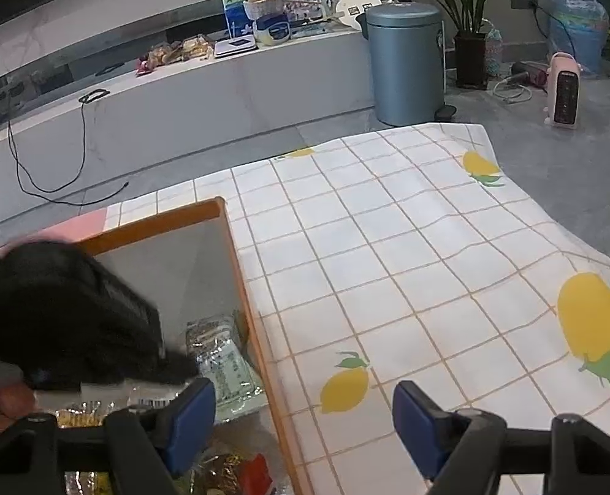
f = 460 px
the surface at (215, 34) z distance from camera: 158.1 centimeters
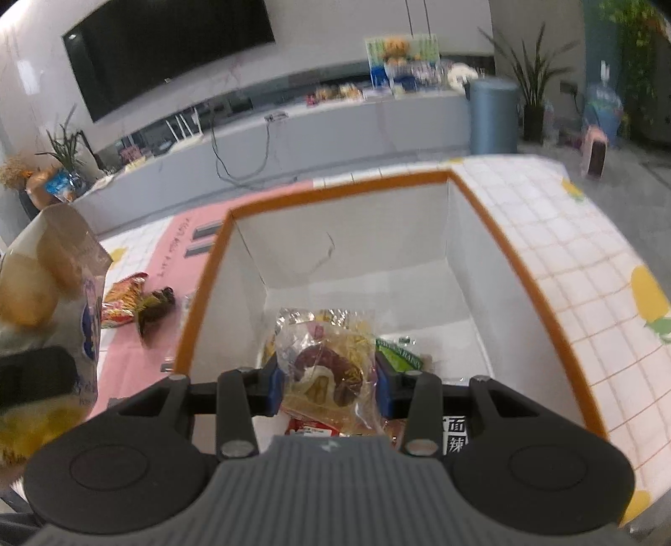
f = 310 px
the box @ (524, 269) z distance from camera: 15.9 centimeters
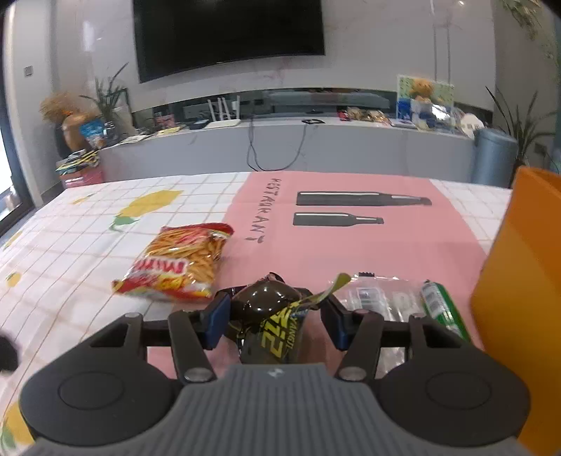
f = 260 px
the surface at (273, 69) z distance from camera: 131.3 centimeters
